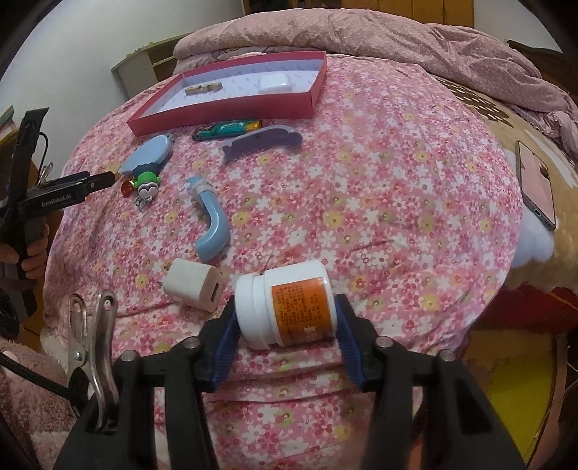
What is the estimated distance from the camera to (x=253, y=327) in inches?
3.70

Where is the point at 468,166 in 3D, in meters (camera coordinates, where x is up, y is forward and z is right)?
(0.071, 0.146, 0.165)

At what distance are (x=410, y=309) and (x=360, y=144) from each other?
14.2 cm

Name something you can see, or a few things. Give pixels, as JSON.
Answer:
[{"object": "phone", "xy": [536, 184]}]

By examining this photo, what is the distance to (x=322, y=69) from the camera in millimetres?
217

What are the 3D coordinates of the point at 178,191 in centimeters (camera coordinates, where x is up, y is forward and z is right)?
(4.8, 18.5, -10.3)

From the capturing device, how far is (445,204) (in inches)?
5.35

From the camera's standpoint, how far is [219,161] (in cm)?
19.3

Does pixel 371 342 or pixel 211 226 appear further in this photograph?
pixel 211 226

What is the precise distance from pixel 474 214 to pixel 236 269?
0.604 ft

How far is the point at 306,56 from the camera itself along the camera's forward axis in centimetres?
25.6

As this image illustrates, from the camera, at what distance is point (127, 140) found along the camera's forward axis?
0.261 metres

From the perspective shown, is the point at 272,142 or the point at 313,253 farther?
the point at 272,142

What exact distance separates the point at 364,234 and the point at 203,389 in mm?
124

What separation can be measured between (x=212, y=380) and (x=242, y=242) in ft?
0.332

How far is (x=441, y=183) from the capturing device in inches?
5.65

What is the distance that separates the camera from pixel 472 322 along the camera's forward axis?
102mm

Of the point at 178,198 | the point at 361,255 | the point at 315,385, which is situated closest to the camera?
the point at 315,385
